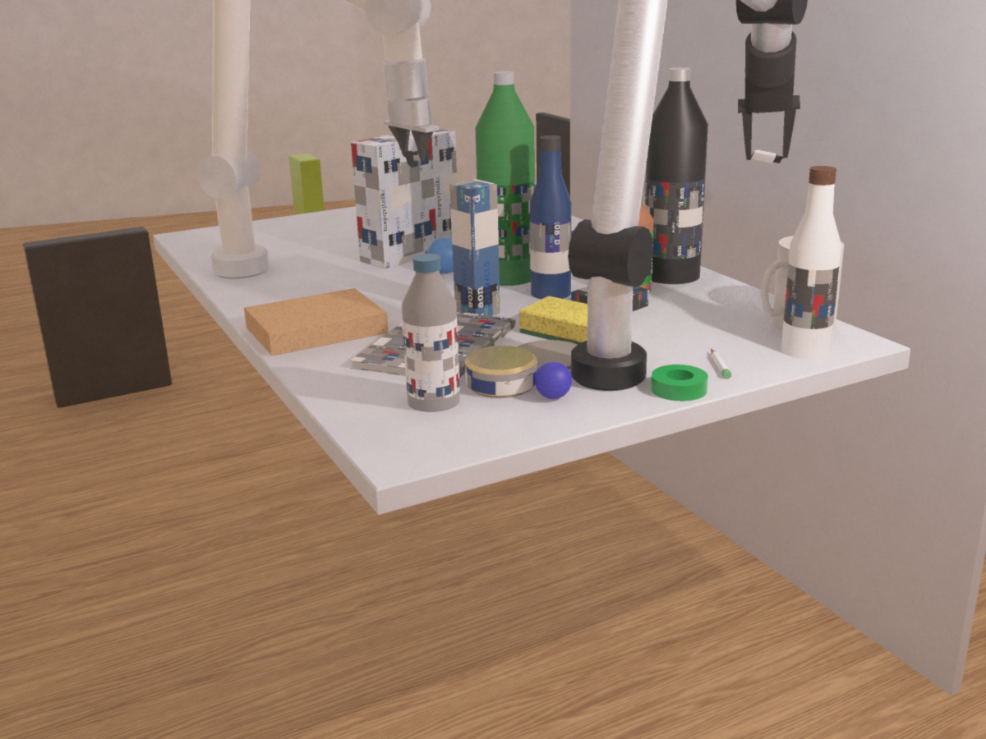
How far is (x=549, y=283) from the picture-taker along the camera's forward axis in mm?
1509

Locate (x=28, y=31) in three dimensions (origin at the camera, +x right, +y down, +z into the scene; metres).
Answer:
(-1.907, -1.388, 4.260)

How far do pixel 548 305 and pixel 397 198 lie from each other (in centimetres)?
40.0

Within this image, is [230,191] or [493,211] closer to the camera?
[493,211]

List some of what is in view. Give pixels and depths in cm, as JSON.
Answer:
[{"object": "box", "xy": [402, 197], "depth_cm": 167.2}, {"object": "bottle", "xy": [430, 339], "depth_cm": 113.5}]

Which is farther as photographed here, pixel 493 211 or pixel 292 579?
pixel 292 579

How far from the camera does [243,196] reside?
1632 mm

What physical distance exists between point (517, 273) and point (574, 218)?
41.3 cm

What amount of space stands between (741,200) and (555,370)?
804 millimetres

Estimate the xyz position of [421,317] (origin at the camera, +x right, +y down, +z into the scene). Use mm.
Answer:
(-77, -57, 1126)

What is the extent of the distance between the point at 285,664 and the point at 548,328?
2.556ft

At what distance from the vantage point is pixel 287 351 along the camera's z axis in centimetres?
134.8

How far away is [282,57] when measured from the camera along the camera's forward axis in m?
4.534

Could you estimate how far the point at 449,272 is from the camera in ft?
5.388

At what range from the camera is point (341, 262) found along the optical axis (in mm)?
1726

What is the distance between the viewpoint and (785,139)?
1558 mm

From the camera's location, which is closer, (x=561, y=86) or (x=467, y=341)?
(x=467, y=341)

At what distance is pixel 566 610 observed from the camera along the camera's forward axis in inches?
72.78
